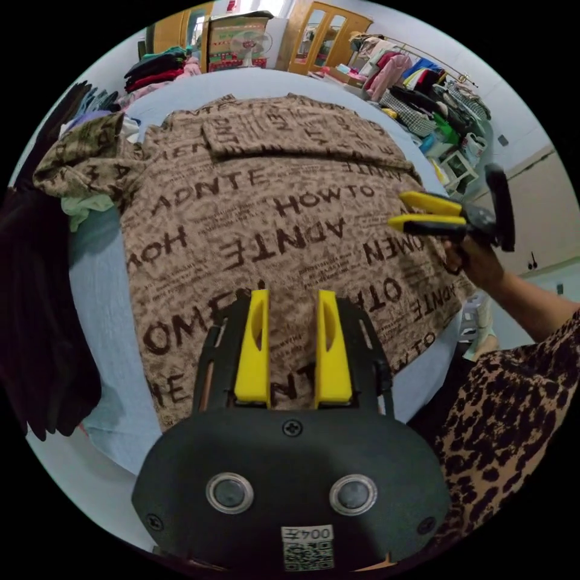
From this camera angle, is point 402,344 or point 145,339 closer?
point 145,339

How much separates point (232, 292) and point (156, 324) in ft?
0.333

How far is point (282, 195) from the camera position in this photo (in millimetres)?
218

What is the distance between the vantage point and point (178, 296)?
0.567 ft

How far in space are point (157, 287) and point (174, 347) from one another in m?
0.074

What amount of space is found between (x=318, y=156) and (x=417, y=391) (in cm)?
46.1

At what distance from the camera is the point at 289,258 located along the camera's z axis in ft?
0.678

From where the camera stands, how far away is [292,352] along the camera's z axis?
191mm

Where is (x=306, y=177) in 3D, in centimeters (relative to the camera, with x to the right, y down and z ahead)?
(2.3, -18.7, 23.2)

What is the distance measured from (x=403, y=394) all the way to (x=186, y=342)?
0.336 m

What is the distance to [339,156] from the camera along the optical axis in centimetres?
25.1

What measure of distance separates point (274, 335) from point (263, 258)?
90 mm

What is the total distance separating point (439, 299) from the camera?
25.8 centimetres

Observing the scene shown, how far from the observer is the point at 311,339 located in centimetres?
19.8

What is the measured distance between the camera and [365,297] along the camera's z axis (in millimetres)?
221

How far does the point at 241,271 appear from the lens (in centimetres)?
19.2

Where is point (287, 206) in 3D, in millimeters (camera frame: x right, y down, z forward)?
(-7, -123, 217)

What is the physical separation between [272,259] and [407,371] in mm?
278

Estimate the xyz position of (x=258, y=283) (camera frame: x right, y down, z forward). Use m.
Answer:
(-0.039, -0.015, 0.194)

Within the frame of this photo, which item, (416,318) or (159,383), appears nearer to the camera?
(159,383)

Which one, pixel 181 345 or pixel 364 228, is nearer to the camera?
pixel 181 345
